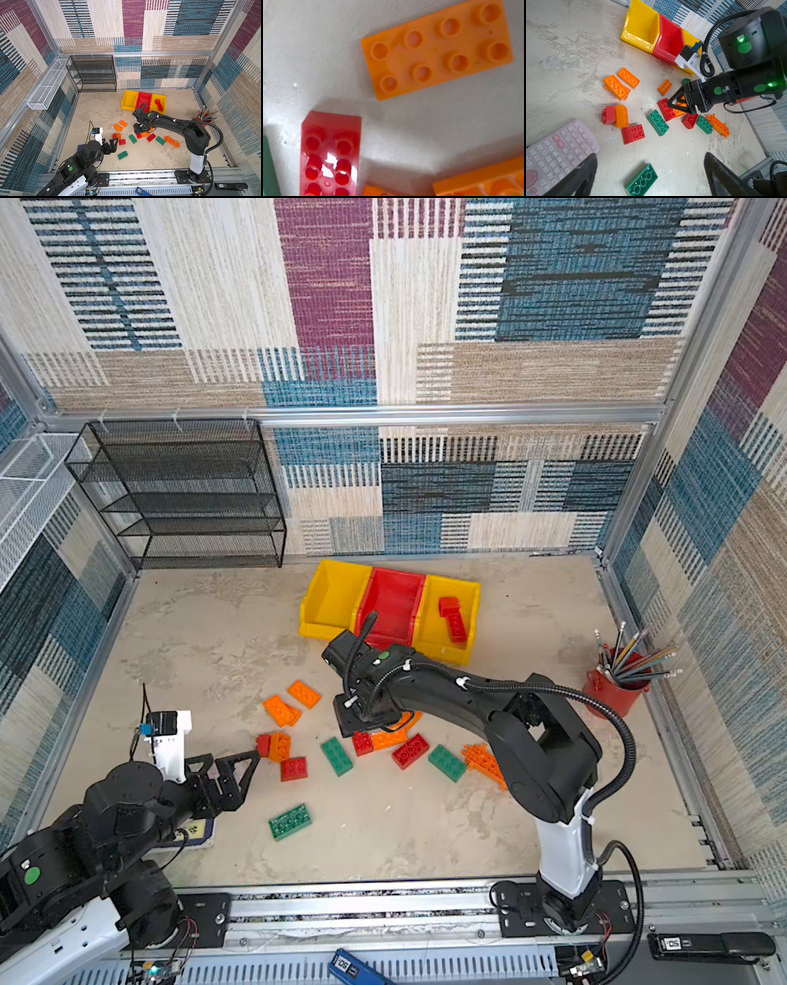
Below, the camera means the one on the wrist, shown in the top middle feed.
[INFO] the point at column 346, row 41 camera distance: 12.2 centimetres
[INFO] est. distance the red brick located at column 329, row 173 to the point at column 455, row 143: 7.2 centimetres
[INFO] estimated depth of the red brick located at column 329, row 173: 12.2 centimetres
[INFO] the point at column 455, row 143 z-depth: 14.4 centimetres
